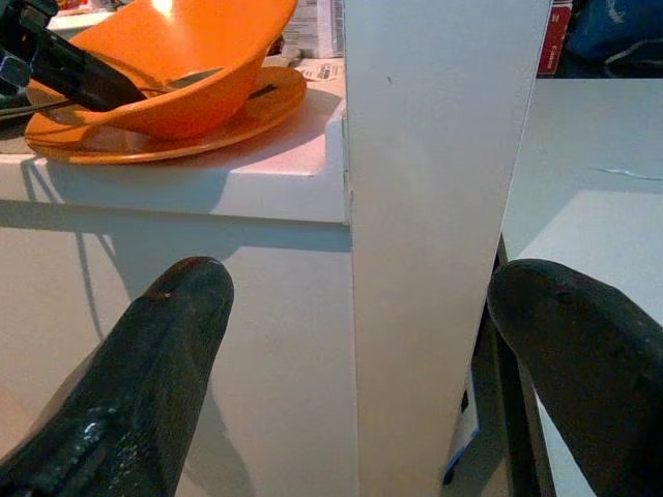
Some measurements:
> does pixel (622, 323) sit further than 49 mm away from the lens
Yes.
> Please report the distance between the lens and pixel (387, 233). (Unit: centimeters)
25.8 cm.
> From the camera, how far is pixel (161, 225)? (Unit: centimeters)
30.1 cm.
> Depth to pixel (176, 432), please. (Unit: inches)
2.7 in.
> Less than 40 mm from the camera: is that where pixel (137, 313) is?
No.
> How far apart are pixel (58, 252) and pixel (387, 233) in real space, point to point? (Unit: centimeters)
28.0 cm.
